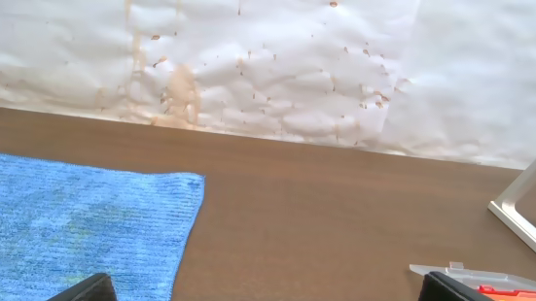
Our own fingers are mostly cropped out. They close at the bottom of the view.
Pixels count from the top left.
The forward distance from the fingertips along the tool axis to the cloth at (53, 233) is 17.8 cm.
In this image, the cloth at (53, 233) sits on the gripper's left.
